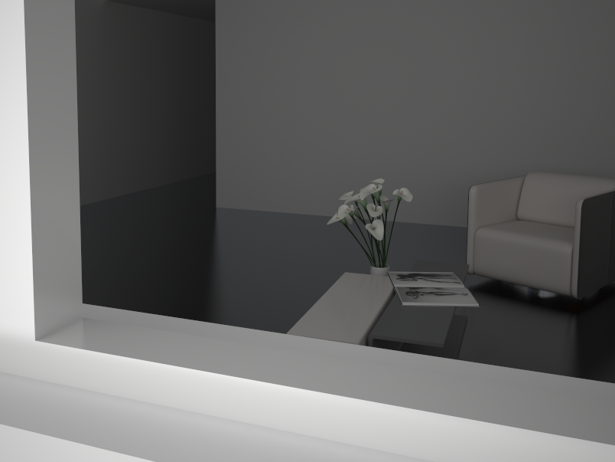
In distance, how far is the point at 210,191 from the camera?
8406 mm

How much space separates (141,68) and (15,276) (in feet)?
24.9

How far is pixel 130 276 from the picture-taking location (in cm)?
468

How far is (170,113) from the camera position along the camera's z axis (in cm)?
886

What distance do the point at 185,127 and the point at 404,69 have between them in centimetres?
393

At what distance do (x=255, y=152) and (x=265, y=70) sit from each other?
86 centimetres

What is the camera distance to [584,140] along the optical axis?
595cm

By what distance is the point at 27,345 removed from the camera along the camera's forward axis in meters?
1.02

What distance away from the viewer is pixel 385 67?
21.0 ft

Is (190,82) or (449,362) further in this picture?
(190,82)

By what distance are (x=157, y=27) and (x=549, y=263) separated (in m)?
6.03

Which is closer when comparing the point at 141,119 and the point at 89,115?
the point at 89,115

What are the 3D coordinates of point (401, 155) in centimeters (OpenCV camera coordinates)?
(91, -73, 652)

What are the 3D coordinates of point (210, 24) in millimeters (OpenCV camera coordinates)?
(-1428, -3030, 9646)

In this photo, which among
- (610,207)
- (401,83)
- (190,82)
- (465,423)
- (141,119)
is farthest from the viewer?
(190,82)

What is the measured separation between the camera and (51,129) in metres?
0.99

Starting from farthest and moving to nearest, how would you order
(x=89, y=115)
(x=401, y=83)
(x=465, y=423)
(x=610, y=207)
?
(x=89, y=115)
(x=401, y=83)
(x=610, y=207)
(x=465, y=423)

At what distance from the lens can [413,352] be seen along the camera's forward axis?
3.41m

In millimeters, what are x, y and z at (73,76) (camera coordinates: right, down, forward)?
(-368, -241, 1026)

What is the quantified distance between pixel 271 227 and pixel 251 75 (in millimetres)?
1683

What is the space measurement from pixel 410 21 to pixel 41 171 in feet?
18.8

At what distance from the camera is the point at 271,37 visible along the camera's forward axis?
22.0 ft

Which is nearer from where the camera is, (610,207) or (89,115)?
(610,207)
